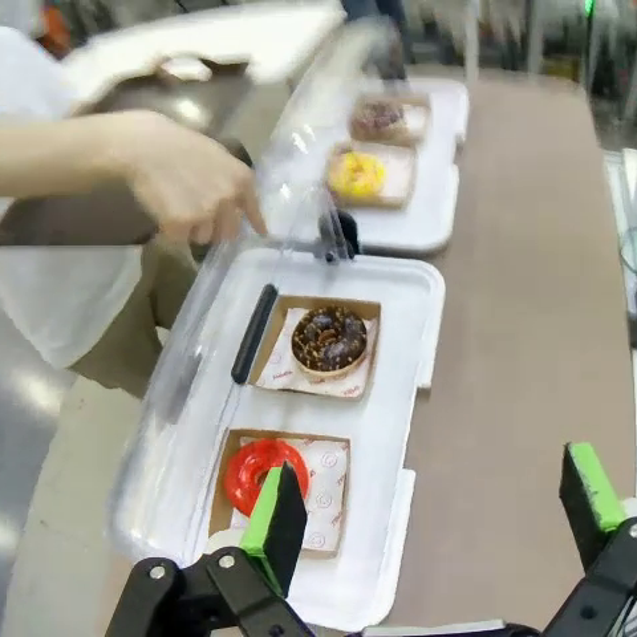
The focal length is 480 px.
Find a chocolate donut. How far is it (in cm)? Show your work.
Position in the image: (329, 339)
Edges: (292, 338), (366, 338)
Size in the image = 366 - 292 = 74 px
True size ~ 9.0 cm
Distance = focal length * true size / size in the image = 480 * 9.0 / 74 = 58.4 cm
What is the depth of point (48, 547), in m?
1.225
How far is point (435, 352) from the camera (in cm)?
57.1
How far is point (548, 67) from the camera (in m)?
2.251
